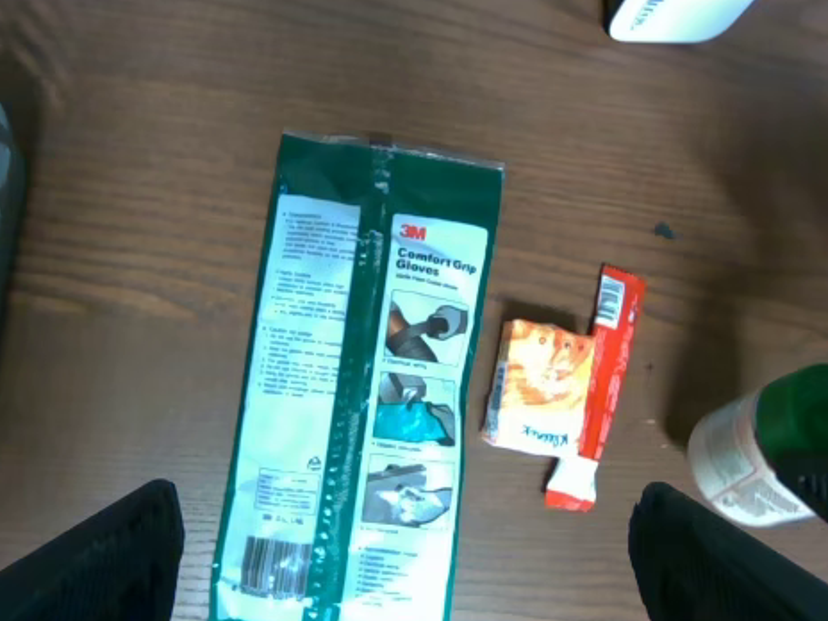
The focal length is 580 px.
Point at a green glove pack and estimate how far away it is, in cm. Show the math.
Location: (364, 380)
Opposite edges: (245, 380), (465, 406)
Apparent span = √((465 − 245)² + (406 − 380)²) = 222 px
True span ≈ 12.8 cm
Distance from the camera = focal length × true span / apparent span = 580 × 12.8 / 222 = 33.4 cm
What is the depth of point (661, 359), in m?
0.38
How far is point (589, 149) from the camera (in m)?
0.39
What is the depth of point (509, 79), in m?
0.39
